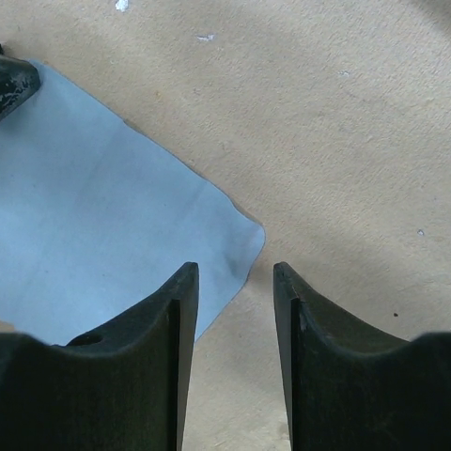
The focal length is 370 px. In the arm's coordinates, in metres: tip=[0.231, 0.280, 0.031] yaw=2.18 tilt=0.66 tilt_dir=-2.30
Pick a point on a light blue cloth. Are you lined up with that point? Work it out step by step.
Light blue cloth: at (83, 215)
Going straight down, the gripper lands at: (244, 253)
Offset right in the picture: about -0.079 m
Offset up in the picture: about 0.016 m
Picture right, in the arm's axes = (cos(yaw), sin(yaw)) = (cos(2.18), sin(2.18)) = (-0.572, 0.820)
Picture up, in the arm's axes = (-sin(yaw), cos(yaw)) = (-0.820, -0.572)
Move = offset right * picture right + offset up * picture up = -0.079 * (-0.572, 0.820) + 0.016 * (-0.820, -0.572) = (0.032, -0.074) m
Target = tip + move = (0.231, 0.280) + (0.032, -0.074) = (0.263, 0.206) m
Length of the move = sqrt(0.032^2 + (-0.074)^2) = 0.081 m
Lined up (within 0.02 m)? 0.081 >= 0.02, so no
